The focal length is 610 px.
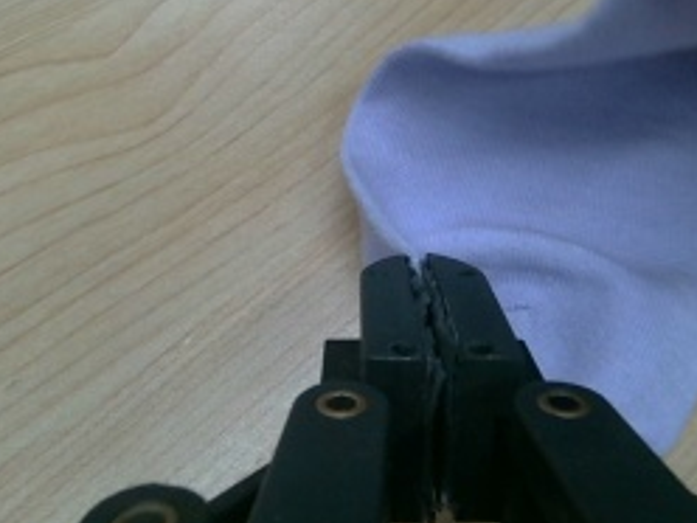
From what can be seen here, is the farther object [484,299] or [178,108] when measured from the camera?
[178,108]

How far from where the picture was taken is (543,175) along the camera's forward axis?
11.7 cm

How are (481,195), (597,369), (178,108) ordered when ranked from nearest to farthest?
1. (597,369)
2. (481,195)
3. (178,108)

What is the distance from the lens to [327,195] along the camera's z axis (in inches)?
5.08

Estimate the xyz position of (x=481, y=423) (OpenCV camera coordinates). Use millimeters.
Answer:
(16, 19, 73)

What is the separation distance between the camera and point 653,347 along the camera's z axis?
9.5 centimetres

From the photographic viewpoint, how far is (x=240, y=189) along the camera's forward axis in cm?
13.0

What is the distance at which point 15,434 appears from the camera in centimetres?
10.7

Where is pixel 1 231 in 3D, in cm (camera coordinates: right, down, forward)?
(-7.1, -0.6, 12.5)

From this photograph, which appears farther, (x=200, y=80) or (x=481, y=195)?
(x=200, y=80)

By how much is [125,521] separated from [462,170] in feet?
0.278

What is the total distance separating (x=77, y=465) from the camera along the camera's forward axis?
4.10 inches

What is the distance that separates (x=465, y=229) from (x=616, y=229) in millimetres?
28

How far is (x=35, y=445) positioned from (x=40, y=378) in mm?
12

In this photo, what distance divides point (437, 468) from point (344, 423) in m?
0.020

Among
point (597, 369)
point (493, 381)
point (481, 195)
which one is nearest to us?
point (493, 381)

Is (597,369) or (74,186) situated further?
(74,186)

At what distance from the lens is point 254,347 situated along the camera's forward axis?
0.114 meters

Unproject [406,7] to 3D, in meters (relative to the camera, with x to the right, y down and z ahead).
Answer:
(0.015, -0.065, 0.156)

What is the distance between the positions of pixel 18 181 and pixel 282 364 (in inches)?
2.80

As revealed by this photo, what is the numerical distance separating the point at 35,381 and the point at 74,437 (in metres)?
0.014

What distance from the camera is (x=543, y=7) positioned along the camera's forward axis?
0.514ft

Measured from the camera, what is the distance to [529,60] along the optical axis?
12.7 centimetres
